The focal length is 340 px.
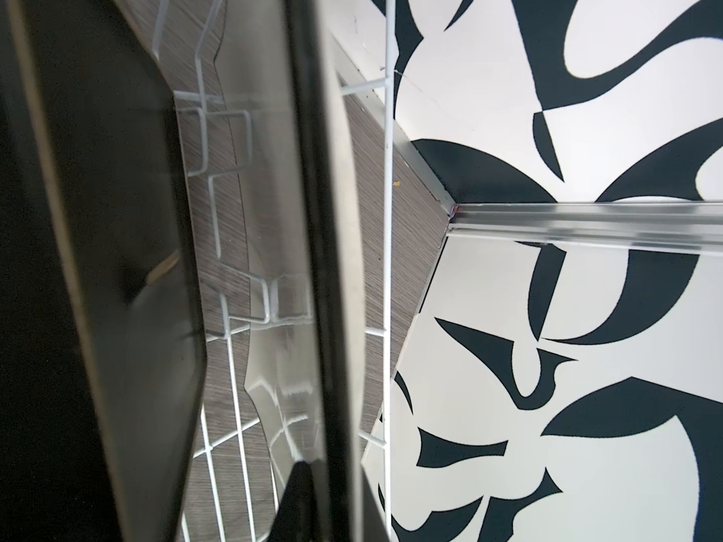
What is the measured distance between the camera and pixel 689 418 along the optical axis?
0.319 m

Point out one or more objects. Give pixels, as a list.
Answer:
- upright plate (320, 268)

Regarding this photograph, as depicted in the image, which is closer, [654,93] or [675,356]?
[654,93]

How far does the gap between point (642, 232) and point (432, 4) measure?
11.86 inches

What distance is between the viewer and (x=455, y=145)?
407mm

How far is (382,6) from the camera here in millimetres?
286

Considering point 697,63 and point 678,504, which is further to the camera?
point 678,504

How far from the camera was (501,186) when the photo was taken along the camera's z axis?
447 mm

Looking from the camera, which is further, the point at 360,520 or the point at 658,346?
the point at 658,346

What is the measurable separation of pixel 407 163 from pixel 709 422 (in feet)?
1.152

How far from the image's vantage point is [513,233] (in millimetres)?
474

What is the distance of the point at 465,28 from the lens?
0.930 ft

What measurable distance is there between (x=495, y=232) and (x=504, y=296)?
8.7cm

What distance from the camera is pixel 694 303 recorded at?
13.83 inches

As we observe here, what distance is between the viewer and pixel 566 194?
1.367 feet

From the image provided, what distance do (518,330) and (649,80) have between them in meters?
0.253

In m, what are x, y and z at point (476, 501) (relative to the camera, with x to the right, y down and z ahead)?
(0.126, 0.242, 0.381)

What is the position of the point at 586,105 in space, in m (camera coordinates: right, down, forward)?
(0.185, -0.128, 0.310)
